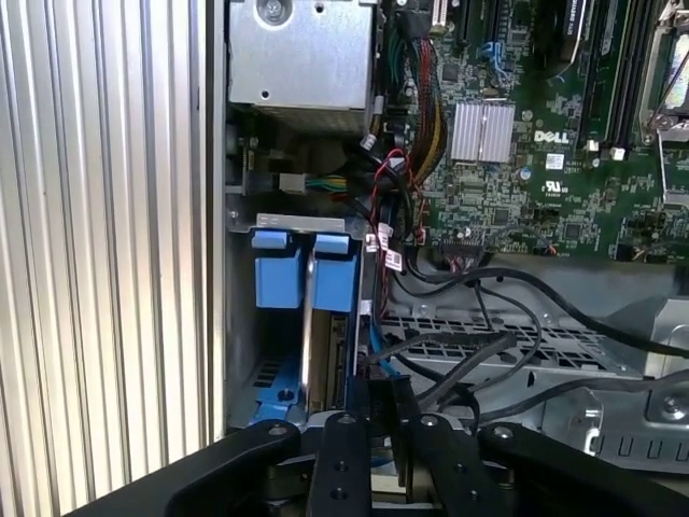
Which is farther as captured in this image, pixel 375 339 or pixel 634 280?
pixel 634 280

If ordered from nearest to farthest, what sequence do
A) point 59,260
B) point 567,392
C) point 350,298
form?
point 350,298 → point 567,392 → point 59,260

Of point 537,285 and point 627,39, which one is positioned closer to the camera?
point 627,39

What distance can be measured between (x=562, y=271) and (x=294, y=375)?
241mm

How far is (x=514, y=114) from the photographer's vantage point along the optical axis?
325mm

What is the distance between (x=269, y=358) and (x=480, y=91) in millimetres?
258

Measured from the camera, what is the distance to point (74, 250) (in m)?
0.381

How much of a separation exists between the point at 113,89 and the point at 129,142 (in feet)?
0.146

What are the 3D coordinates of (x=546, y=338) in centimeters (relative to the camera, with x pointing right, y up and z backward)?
(16.1, -5.9, -33.8)

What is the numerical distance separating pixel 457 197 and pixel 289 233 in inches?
6.81

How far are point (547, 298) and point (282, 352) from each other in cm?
22.8

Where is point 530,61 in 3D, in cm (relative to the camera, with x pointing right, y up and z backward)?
(14.0, 15.2, -31.7)

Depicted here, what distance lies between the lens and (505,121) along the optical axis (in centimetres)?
32.1

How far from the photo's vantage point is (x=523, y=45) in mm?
315

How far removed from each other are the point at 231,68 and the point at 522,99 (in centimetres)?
23.2

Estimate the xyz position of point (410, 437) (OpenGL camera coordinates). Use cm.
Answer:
(1.6, -4.1, -9.9)

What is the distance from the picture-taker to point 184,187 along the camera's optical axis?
0.370 meters

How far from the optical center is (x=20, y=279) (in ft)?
1.274

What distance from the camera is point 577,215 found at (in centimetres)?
34.0

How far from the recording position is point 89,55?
0.351 metres

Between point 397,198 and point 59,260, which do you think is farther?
point 59,260

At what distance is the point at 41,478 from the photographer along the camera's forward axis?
0.423 meters

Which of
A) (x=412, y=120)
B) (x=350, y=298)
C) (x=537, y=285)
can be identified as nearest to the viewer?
(x=350, y=298)
